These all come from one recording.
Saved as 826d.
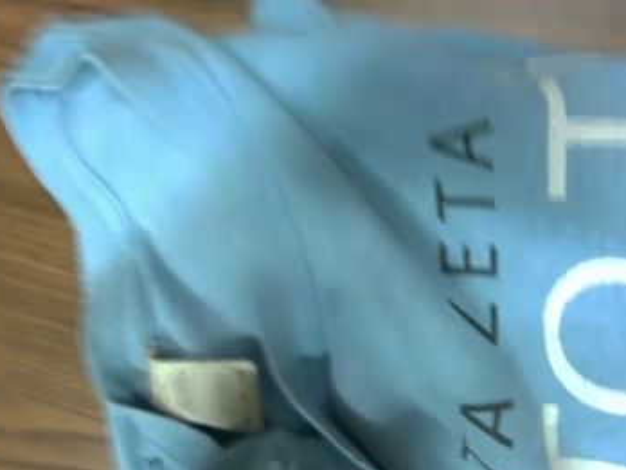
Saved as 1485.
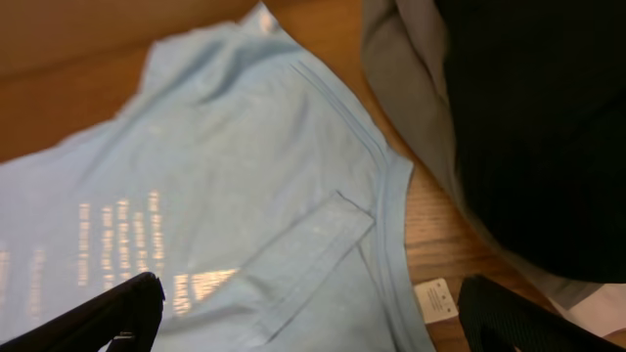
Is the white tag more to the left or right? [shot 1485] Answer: Right.
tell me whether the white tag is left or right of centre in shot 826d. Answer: Left.
